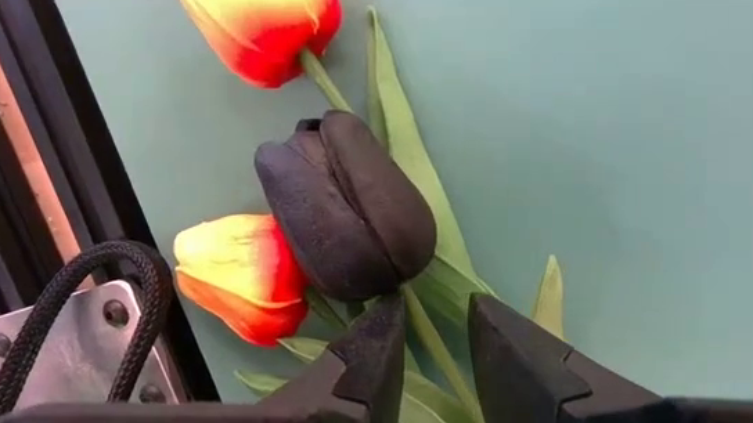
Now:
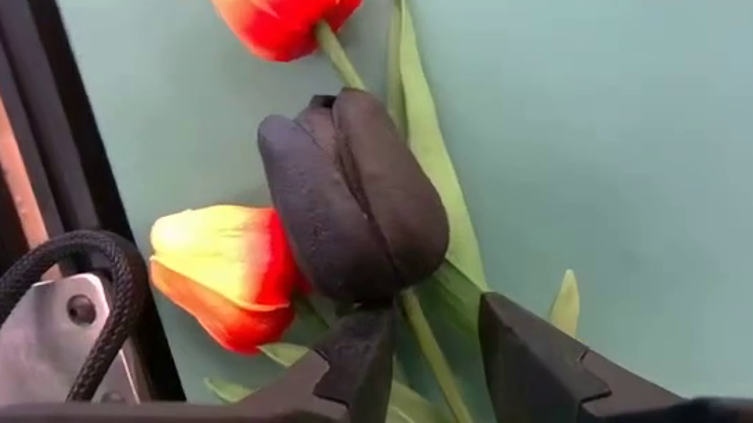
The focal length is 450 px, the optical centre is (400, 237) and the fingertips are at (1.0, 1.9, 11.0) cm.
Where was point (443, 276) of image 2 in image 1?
[434, 270]
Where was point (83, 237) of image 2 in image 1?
[112, 247]
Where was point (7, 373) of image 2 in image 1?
[55, 374]
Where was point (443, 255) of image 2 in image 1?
[433, 251]
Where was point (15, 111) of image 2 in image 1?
[42, 141]
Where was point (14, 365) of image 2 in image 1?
[60, 366]
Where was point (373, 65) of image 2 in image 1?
[353, 82]
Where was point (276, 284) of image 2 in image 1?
[287, 282]
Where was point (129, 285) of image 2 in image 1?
[156, 286]
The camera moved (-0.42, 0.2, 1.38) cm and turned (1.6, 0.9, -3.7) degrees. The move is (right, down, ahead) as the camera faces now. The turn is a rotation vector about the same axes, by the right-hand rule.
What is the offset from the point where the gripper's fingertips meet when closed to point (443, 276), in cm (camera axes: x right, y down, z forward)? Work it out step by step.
Same point in image 1: (434, 270)
Lens distortion: small
Corrected for the turn = (434, 270) rotated by (-1.6, -0.9, 3.7) degrees = (424, 285)
Disparity in x = 424 - 443 = -19 px
Pixels from centre = 424 - 400 = 24 px
Depth = (focal length × move right - pixels from centre × move ahead) / disparity = (450 × (-0.42) - 24 × 1.38) / (-19) = (-189 - 33.12) / (-19) = -222.12 / (-19) = 11.7 cm
Right of the camera = (x - centre x) × depth / focal length = (443 - 400) × 11.7 / 450 = 1.1 cm
Down from the camera = (y - centre y) × depth / focal length = (276 - 237) × 11.7 / 450 = 1.0 cm
From the fingertips = (right, down, depth) - fingertips = (1.1, 1.0, 11.7) - (1.0, 1.9, 11.0) = (0.1, -0.9, 0.7) cm
Between the fingers? maybe
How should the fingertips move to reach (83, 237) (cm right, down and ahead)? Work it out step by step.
Same point in image 1: (112, 247)
Lens distortion: small
Corrected for the turn = (112, 247) rotated by (-1.6, -0.9, 3.7) degrees = (101, 241)
Disparity in x = 101 - 83 = 18 px
Pixels from centre = 101 - 400 = -299 px
Depth = (focal length × move right - pixels from centre × move ahead) / disparity = (450 × (-0.42) - (-299) × 1.38) / 18 = (-189 - (-412.62)) / 18 = 223.62 / 18 = 12.4 cm
Right of the camera = (x - centre x) × depth / focal length = (83 - 400) × 12.4 / 450 = -8.7 cm
Down from the camera = (y - centre y) × depth / focal length = (237 - 237) × 12.4 / 450 = 0.0 cm
From the fingertips = (right, down, depth) - fingertips = (-8.7, 0.0, 12.4) - (1.0, 1.9, 11.0) = (-9.7, -1.9, 1.4) cm
Between the fingers? no
